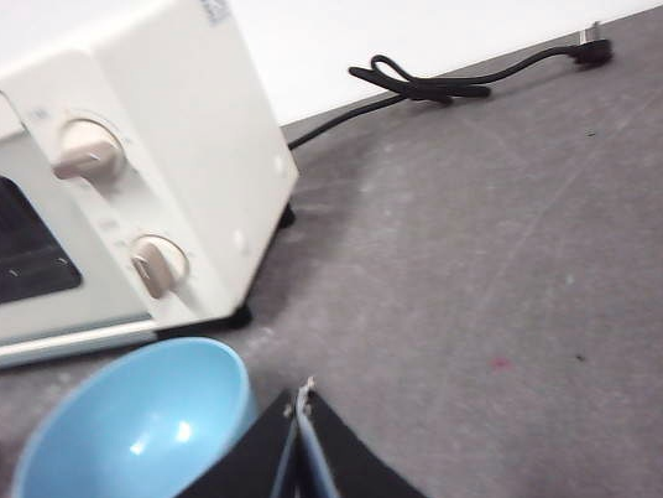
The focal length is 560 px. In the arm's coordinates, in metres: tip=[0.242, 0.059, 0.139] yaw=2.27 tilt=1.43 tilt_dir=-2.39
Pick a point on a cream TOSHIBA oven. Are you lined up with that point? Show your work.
Cream TOSHIBA oven: at (92, 198)
Going straight down, the gripper lands: below the picture
Offset right in the picture ≈ -0.124 m
Offset up in the picture ≈ 0.213 m
Picture right, in the arm's axes = (cos(yaw), sin(yaw)) = (cos(2.27), sin(2.27)) = (-0.644, 0.765)
Picture up, in the arm's axes = (-sin(yaw), cos(yaw)) = (-0.765, -0.644)
Move = offset right × picture right + offset up × picture up = -0.124 × (-0.644, 0.765) + 0.213 × (-0.765, -0.644) = (-0.083, -0.232) m
Goal = tip + move = (0.242, 0.059) + (-0.083, -0.232) = (0.159, -0.173) m
Distance to move = √((-0.083)² + (-0.232)²) = 0.246 m
Lined up (within 0.02 m)? 0.246 ≥ 0.02, so no
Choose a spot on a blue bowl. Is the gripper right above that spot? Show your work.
Blue bowl: at (141, 430)
Going straight down, the gripper lands: below the picture
Offset right in the picture ≈ -0.131 m
Offset up in the picture ≈ 0.141 m
Picture right, in the arm's axes = (cos(yaw), sin(yaw)) = (cos(2.27), sin(2.27)) = (-0.644, 0.765)
Picture up, in the arm's axes = (-sin(yaw), cos(yaw)) = (-0.765, -0.644)
Move = offset right × picture right + offset up × picture up = -0.131 × (-0.644, 0.765) + 0.141 × (-0.765, -0.644) = (-0.024, -0.191) m
Goal = tip + move = (0.242, 0.059) + (-0.024, -0.191) = (0.218, -0.132) m
Distance to move = √((-0.024)² + (-0.191)²) = 0.193 m
Lined up (within 0.02 m)? 0.193 ≥ 0.02, so no
